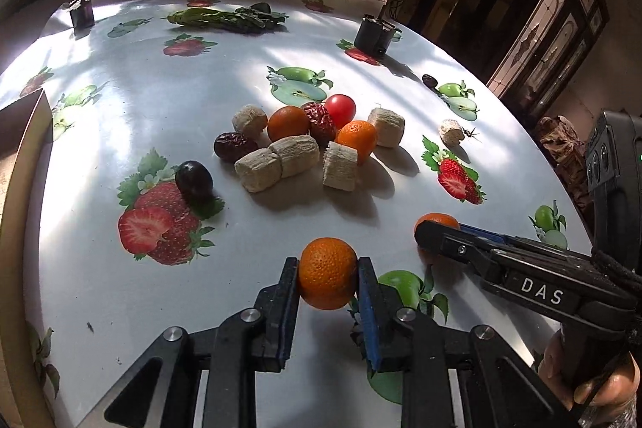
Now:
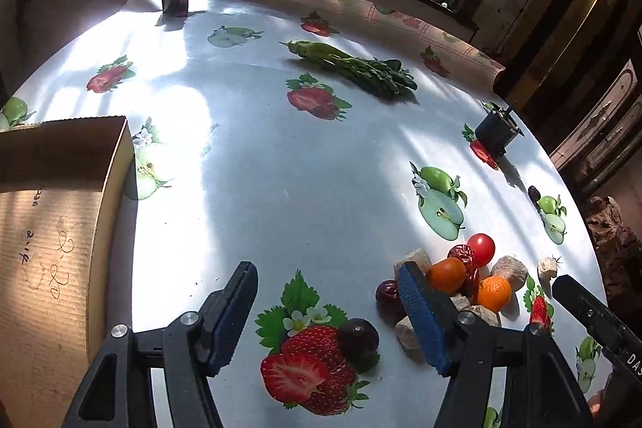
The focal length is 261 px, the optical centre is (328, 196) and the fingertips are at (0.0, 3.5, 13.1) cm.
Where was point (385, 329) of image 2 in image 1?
[231, 180]
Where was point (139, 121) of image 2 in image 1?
[56, 98]
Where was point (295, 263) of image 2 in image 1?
[152, 143]
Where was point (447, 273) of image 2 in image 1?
[284, 119]
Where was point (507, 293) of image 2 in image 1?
[368, 130]
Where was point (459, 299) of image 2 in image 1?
[299, 136]
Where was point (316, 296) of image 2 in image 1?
[165, 161]
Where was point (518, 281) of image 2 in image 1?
[390, 126]
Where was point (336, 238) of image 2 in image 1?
[188, 122]
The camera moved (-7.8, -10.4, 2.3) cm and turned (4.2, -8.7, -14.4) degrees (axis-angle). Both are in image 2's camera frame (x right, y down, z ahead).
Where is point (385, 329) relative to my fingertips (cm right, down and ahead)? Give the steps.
In image 1: (231, 180)
Lens distortion: too large to triangulate
Estimated depth ≈ 16.0 cm
Right of the camera ≈ 3.9 cm
Down from the camera ≈ 9.1 cm
Offset = (right, down, depth) - fingertips = (3.9, 9.1, 16.0) - (0.0, 3.5, 13.1) = (3.9, 5.6, 2.9) cm
Between the fingers? no
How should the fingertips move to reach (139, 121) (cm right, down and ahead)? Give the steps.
In image 1: (56, 98)
Lens distortion: too large to triangulate
Estimated depth ≈ 19.1 cm
Right of the camera ≈ -17.9 cm
Down from the camera ≈ -7.2 cm
Offset = (right, down, depth) - fingertips = (-17.9, -7.2, 19.1) - (0.0, 3.5, 13.1) = (-17.9, -10.7, 6.0) cm
Between the fingers? no
